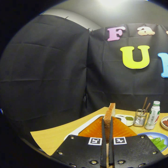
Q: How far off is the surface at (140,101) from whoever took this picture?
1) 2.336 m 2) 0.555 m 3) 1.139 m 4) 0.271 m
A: 2)
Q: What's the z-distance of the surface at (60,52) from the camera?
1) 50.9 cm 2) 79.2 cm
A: 2)
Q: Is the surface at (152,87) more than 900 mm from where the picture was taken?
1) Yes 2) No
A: 2)
